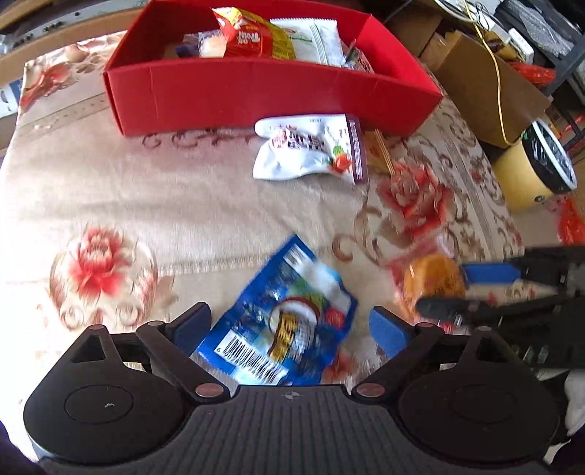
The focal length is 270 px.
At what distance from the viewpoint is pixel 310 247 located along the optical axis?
0.613 ft

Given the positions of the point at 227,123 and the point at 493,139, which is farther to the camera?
the point at 493,139

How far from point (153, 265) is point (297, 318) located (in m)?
0.094

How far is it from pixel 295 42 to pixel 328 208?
171mm

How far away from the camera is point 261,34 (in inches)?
6.72

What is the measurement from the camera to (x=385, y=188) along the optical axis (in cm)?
22.4

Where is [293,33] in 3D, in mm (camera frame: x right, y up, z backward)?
(1, 216, -215)

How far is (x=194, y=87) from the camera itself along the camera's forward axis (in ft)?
0.519

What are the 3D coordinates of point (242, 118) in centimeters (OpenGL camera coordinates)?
(-3.9, 10.3, -20.0)

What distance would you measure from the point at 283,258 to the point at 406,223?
117mm

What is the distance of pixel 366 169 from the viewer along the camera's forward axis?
203 millimetres

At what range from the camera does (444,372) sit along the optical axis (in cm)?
6.1

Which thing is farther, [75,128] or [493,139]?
[493,139]

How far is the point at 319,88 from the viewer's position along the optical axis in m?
0.183

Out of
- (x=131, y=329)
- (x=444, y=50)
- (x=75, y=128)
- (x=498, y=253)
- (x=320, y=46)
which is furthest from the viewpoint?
(x=444, y=50)

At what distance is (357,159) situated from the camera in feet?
0.668

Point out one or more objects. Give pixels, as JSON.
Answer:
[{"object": "lined bin", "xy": [534, 175]}]

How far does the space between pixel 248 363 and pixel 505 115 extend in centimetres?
74.8
